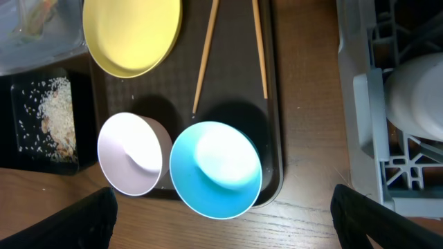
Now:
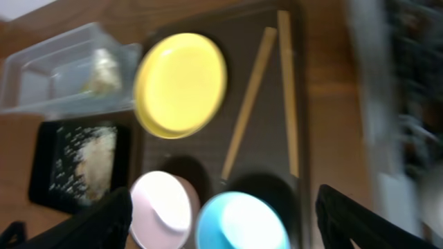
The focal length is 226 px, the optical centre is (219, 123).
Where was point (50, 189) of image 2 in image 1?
[19, 153]
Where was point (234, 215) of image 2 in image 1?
[207, 147]
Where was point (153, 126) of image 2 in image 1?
[110, 67]
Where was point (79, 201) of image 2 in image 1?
[51, 159]
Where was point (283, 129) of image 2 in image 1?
[250, 50]
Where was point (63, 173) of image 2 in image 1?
[27, 134]
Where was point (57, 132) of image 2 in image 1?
[11, 91]
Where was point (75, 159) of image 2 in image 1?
[37, 117]
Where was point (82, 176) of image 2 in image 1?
[48, 133]
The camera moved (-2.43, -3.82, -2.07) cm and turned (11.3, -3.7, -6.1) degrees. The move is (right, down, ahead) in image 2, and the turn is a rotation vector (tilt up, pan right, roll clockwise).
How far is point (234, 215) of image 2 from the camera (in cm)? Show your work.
In image 1: (207, 147)
Lens distortion: small
With the camera's turn undone = (207, 147) rotated by (-11.3, 3.7, 6.1) degrees = (216, 193)
Disparity in y = 193 − 215 = -22 px
Pixels from centre = 193 − 123 = 70 px
Depth = (focal length × move down − pixels from centre × move ahead) ÷ disparity = (226 × (-3.82) − 70 × (-2.07)) ÷ (-22) = (-863.32 − (-144.9)) ÷ (-22) = -718.42 ÷ (-22) = 32.7 cm
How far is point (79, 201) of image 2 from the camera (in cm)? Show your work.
In image 1: (51, 159)
Lens distortion: small
With the camera's turn undone = (51, 159) rotated by (-11.3, 3.7, 6.1) degrees = (61, 186)
Disparity in x = 61 − 79 = -18 px
Pixels from centre = 61 − 219 = -158 px
Depth = (focal length × move right − pixels from centre × move ahead) ÷ disparity = (226 × (-2.43) − (-158) × (-2.07)) ÷ (-18) = (-549.18 − 327.06) ÷ (-18) = -876.24 ÷ (-18) = 48.7 cm
